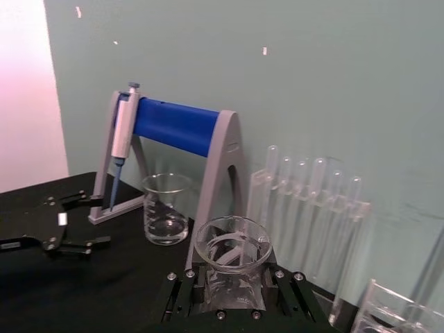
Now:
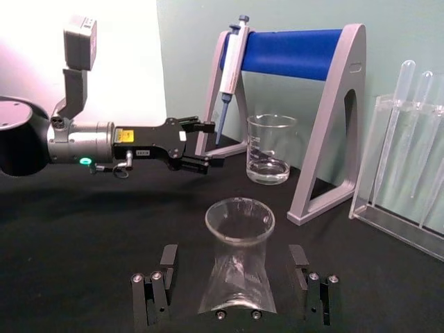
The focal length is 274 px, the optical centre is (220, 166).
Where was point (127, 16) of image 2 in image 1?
[11, 51]
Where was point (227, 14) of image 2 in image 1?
[123, 67]
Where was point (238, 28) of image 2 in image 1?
[128, 94]
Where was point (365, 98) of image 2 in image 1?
[248, 165]
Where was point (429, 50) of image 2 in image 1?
[290, 132]
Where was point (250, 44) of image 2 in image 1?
[141, 109]
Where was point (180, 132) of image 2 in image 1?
[60, 215]
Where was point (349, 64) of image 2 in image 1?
[227, 145]
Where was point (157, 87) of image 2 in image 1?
[52, 127]
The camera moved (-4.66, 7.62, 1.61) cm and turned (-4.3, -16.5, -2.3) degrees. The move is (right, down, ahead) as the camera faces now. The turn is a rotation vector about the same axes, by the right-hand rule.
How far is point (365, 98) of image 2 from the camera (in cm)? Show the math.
Match in image 1: (248, 165)
Lens distortion: small
With the camera's turn undone = (248, 165) rotated by (4.3, 16.5, 2.3) degrees = (333, 146)
Shift in y = 146 − 98 = 48 px
Pixels from centre = 146 − 166 = -20 px
Depth = (focal length × move down − pixels from centre × move ahead) / shift = (274 × 7.62 − (-20) × 1.61) / 48 = (2087.88 − (-32.2)) / 48 = 2120.08 / 48 = 44.2 cm
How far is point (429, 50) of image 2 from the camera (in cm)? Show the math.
Match in image 1: (290, 132)
Lens distortion: small
With the camera's turn undone = (290, 132) rotated by (4.3, 16.5, 2.3) degrees = (387, 110)
Shift in y = 110 − 50 = 60 px
Pixels from centre = 110 − 166 = -56 px
Depth = (focal length × move down − pixels from centre × move ahead) / shift = (274 × 7.62 − (-56) × 1.61) / 60 = (2087.88 − (-90.16)) / 60 = 2178.04 / 60 = 36.3 cm
